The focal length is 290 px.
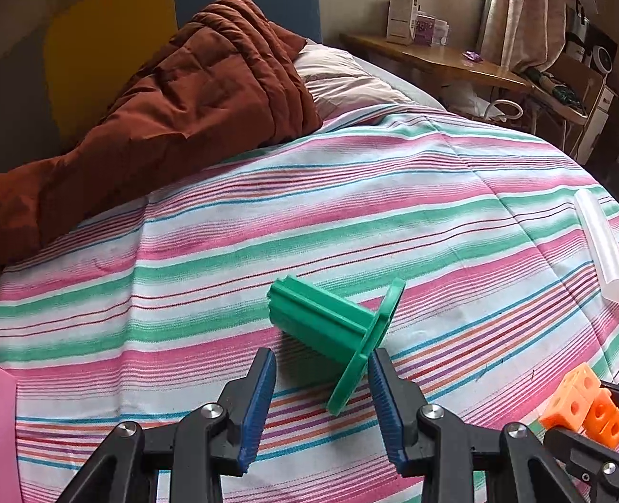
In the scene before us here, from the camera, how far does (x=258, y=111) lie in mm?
272

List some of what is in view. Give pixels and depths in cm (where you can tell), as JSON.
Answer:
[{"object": "boxes", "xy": [402, 11]}, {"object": "pink bin", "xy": [2, 445]}, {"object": "desk", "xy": [447, 61], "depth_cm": 62.6}, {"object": "striped bedspread", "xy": [376, 211], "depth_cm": 22.8}]

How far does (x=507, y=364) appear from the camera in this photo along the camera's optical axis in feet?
0.468

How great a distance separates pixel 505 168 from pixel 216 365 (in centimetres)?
36.1

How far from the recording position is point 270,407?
134mm

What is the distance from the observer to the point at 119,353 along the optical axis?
146 millimetres

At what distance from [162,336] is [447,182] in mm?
273

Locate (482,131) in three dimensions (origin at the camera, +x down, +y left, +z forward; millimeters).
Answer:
(-181, -246, 347)

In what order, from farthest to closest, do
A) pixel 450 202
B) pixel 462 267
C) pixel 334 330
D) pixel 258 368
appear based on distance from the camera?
pixel 450 202
pixel 462 267
pixel 334 330
pixel 258 368

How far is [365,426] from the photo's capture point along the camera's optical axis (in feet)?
0.417

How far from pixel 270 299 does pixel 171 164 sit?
0.179 meters

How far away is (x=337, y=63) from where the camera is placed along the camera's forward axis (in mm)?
424

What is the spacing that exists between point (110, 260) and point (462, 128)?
1.420ft

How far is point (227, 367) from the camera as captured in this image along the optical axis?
0.484 feet

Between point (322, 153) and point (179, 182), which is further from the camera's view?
point (322, 153)

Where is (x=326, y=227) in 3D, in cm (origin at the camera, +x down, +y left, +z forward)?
(-1.8, -1.3, 21.6)

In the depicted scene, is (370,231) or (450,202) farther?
(450,202)

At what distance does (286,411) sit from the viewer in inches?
5.24
